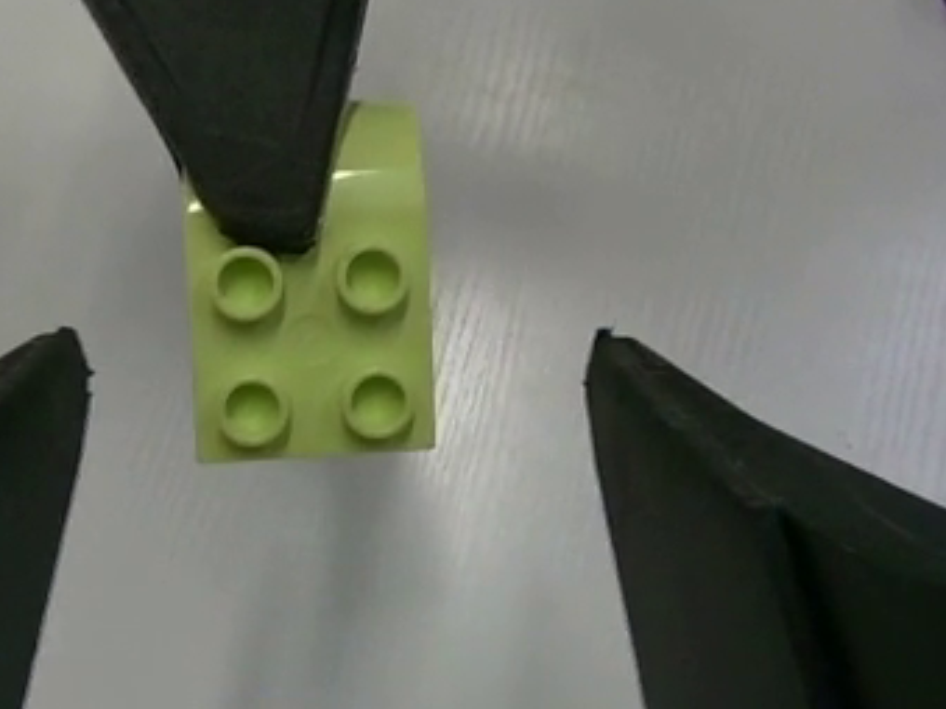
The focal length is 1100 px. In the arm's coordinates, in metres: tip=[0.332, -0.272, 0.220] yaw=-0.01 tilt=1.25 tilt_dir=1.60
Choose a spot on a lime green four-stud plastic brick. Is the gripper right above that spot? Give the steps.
Lime green four-stud plastic brick: pixel (319, 316)
Spot straight below the gripper: (332, 366)
Error right in the image: about 0.001 m
Error up in the image: about 0.003 m
Image right, in the arm's axes = (cos(yaw), sin(yaw)) = (cos(-0.01), sin(-0.01)) = (1.000, -0.010)
Image up, in the arm's axes = (-sin(yaw), cos(yaw)) = (0.010, 1.000)
Move = error right * image right + error up * image up = 0.001 * (1.000, -0.010) + 0.003 * (0.010, 1.000) = (0.001, 0.003) m
New position = tip + move = (0.332, -0.272) + (0.001, 0.003) = (0.333, -0.269) m
Length of the move = sqrt(0.001^2 + 0.003^2) = 0.003 m
Lined up (within 0.02 m)? 0.003 < 0.02, so yes
